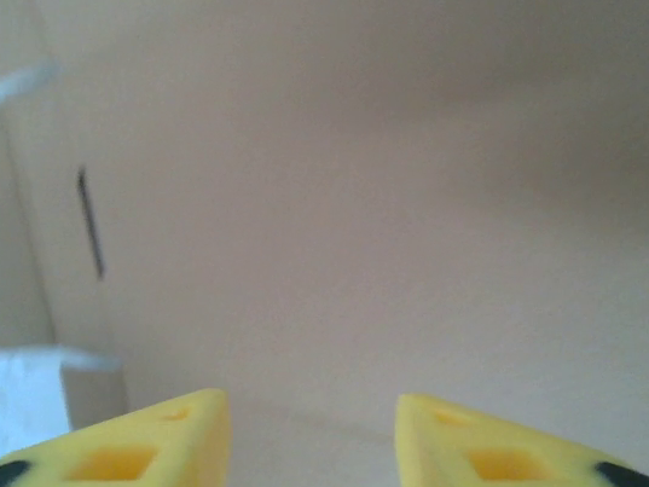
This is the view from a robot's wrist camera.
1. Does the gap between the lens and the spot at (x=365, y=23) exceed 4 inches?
yes
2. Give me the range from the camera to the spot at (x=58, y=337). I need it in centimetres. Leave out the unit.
30.5
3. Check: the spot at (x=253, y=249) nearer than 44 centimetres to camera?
yes
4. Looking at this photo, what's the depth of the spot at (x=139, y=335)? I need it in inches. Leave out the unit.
9.9
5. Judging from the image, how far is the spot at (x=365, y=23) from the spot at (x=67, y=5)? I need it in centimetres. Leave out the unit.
17.5
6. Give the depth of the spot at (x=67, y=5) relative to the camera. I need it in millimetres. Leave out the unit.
234
